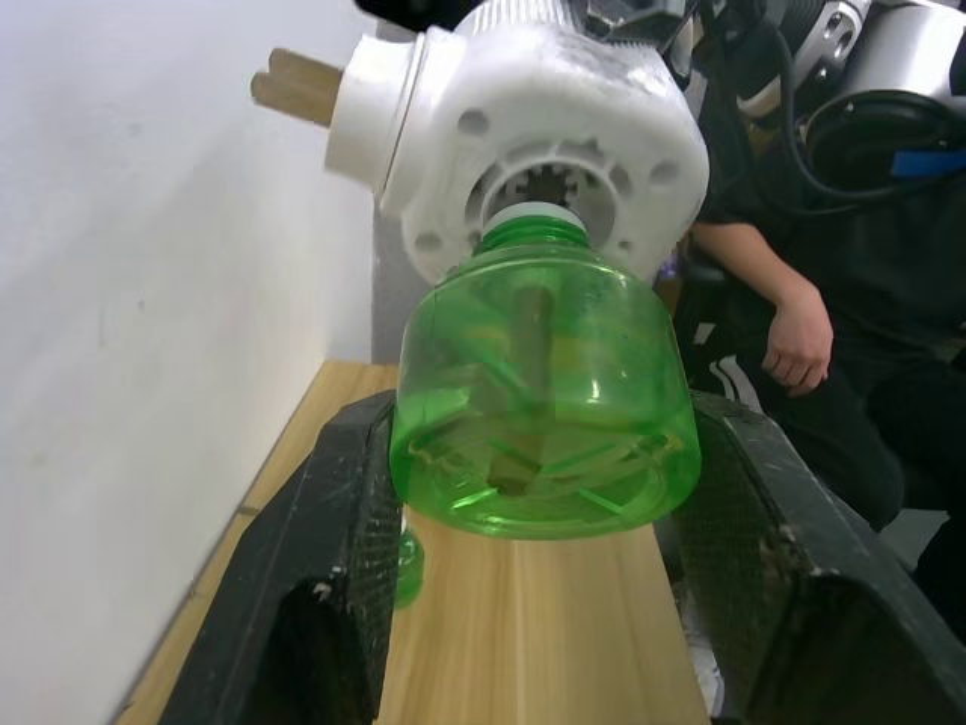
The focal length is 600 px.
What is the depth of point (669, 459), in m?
0.077
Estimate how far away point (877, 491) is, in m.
0.897
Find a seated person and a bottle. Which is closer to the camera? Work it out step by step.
Seated person: pixel (800, 304), depth ≈ 87.6 cm
Bottle: pixel (544, 393), depth ≈ 7.2 cm
Compare the depths: 7.2 < 87.6
Answer: bottle
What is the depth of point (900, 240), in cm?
89.2
